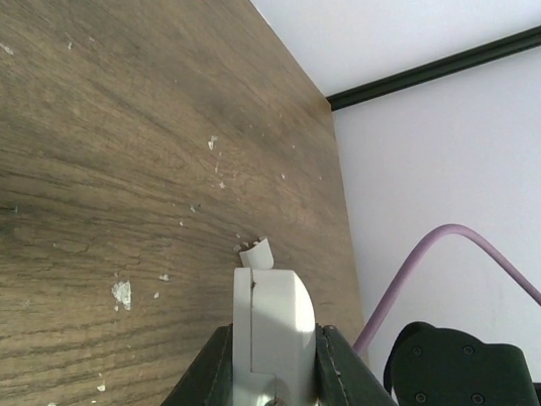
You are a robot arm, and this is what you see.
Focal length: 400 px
**Find the depth of pixel (29, 117).**
0.234 meters

**Camera-wise, pixel (316, 368) or pixel (52, 277), which is closer?**
Pixel (316, 368)

**Pixel (67, 297) — depth?**
0.230 meters

**What depth would a depth sensor at the camera report for pixel (349, 299)?**
0.729 meters

**camera to pixel (335, 271) longer than camera to pixel (138, 2)?**
Yes

